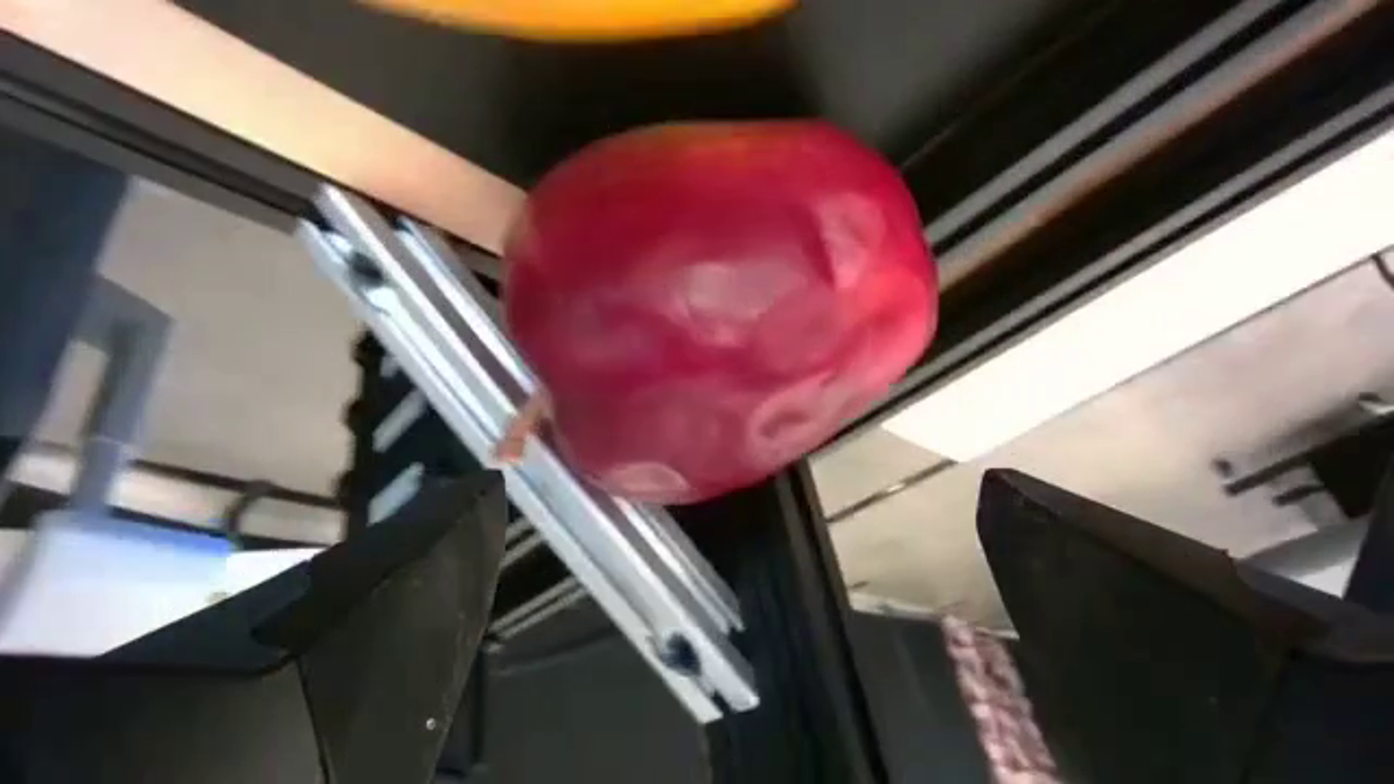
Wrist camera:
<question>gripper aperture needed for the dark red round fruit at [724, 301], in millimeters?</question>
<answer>76 mm</answer>
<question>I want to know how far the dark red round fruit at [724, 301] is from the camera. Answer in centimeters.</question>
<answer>11.7 cm</answer>
